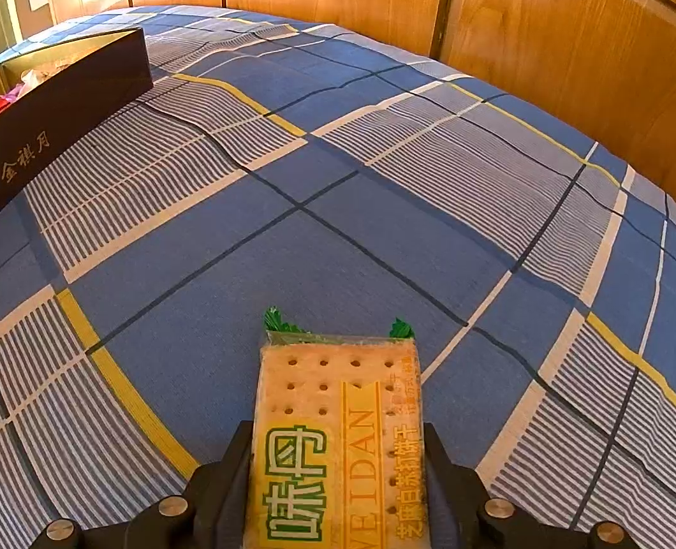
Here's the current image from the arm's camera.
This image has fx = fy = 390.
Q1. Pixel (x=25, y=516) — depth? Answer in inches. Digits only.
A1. 3.1

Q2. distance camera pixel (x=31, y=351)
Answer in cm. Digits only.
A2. 11.9

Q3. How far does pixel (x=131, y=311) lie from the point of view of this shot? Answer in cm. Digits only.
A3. 13.7

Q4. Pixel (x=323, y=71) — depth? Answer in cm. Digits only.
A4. 28.8

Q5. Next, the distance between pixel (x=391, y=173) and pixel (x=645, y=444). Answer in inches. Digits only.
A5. 7.2

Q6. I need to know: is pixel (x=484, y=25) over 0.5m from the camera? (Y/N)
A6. N.

